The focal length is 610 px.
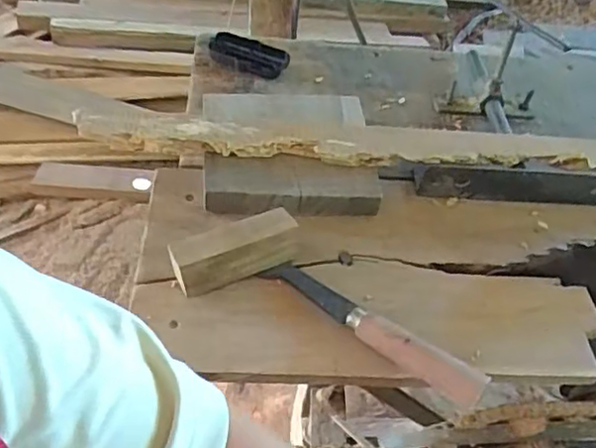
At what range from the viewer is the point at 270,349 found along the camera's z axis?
1.868 ft

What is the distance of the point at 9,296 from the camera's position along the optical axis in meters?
0.231

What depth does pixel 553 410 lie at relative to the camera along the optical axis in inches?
24.51

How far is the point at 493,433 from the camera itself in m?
0.627

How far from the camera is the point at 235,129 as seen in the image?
69.8cm

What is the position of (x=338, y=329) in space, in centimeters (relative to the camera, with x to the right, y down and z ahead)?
(3.9, 10.1, 58.8)

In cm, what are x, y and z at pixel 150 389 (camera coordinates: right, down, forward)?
(-6.5, 7.3, 27.0)

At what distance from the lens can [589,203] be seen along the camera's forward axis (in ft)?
2.414

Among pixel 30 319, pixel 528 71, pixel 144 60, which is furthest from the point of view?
pixel 144 60

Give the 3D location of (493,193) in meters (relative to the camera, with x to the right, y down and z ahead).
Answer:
(0.231, -0.036, 0.723)

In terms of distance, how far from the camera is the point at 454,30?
254.6 cm

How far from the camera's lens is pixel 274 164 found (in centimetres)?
69.6

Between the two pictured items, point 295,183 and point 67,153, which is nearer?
point 295,183

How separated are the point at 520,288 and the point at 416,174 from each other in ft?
0.583

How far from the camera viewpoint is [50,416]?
233 millimetres

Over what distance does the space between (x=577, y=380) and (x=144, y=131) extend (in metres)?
0.525

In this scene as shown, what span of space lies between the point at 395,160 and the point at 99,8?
2.101 m

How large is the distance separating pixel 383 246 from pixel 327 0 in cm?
203.9

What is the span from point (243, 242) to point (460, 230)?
0.259 m

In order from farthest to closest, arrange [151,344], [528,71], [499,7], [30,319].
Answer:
1. [499,7]
2. [528,71]
3. [151,344]
4. [30,319]

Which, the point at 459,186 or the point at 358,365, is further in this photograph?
the point at 459,186

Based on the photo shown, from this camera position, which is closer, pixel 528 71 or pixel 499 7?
pixel 528 71

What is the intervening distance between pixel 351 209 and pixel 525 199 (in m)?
0.213
